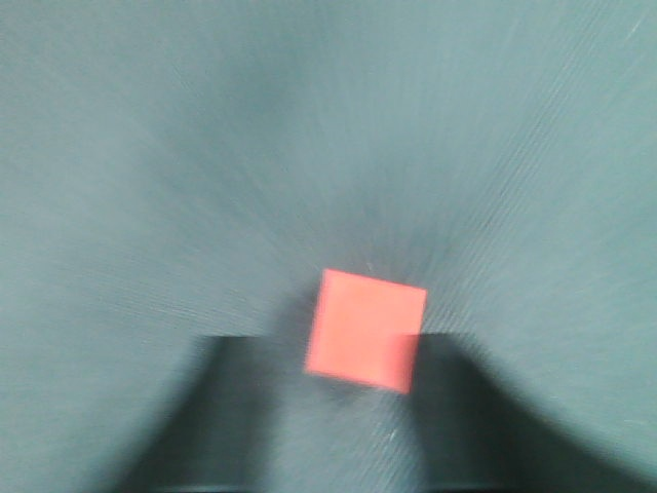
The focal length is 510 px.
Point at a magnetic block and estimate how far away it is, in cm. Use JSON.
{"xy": [368, 318], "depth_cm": 17.8}
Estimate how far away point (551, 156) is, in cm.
22.5
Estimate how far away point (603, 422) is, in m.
0.21
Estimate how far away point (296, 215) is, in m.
0.22
